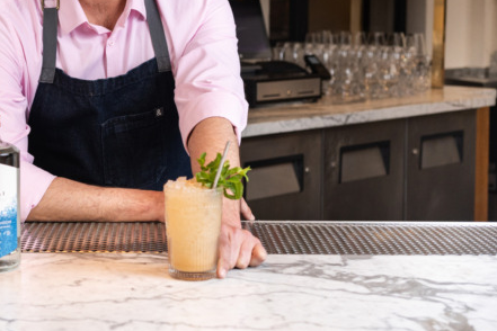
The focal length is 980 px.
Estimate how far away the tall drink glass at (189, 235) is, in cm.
139.9
